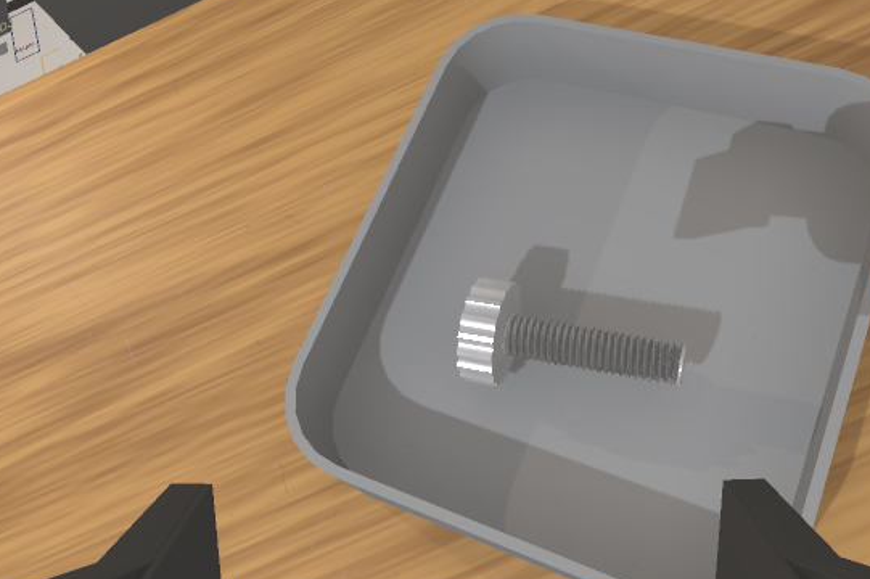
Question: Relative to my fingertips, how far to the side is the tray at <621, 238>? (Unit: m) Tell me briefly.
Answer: 0.061 m right, roughly.

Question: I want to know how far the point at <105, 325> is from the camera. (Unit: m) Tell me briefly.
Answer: Its depth is about 0.368 m.

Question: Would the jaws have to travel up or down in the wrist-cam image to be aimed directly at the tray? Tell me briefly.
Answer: Nudge it up.

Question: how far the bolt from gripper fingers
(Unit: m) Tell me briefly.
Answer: approx 0.159 m

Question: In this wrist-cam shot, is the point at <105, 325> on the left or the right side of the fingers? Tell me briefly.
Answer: Left for the point at <105, 325>.

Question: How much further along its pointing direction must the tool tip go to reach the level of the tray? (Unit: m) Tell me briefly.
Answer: 0.200 m forward.

